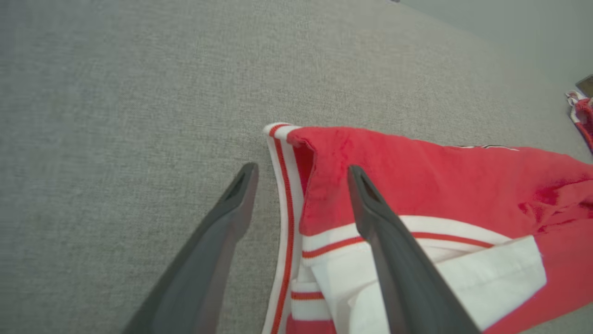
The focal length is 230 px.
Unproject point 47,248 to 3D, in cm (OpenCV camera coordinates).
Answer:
(-10.7, 3.8, 9.2)

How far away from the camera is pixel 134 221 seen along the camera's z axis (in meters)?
0.10

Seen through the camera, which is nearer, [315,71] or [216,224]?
[216,224]

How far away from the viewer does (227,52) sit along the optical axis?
152mm

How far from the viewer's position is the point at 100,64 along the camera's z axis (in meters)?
0.13

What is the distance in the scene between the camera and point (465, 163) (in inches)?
6.61

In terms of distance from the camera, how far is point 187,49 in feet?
0.48

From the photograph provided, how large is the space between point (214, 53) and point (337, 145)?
101 mm

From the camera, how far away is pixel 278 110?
147 mm

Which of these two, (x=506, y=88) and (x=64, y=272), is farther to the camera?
(x=506, y=88)

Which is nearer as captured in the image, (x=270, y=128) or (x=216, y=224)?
(x=216, y=224)

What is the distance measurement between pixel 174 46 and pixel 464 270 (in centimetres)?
23.5

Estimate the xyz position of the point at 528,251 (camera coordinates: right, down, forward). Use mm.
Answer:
(163, 62, 149)

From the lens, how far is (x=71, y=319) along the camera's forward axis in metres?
0.09

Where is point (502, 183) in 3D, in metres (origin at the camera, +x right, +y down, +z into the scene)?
(0.161, 0.017, 0.169)

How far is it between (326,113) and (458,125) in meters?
0.13

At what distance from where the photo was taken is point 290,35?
0.574 ft

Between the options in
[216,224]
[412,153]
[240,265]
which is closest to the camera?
[216,224]

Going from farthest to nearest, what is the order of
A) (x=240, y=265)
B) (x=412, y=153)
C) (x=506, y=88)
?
(x=506, y=88)
(x=412, y=153)
(x=240, y=265)

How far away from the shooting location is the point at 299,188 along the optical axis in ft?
0.43

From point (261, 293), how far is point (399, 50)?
0.23 metres

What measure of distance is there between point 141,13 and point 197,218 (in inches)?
5.68

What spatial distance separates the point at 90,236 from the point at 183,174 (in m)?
0.05
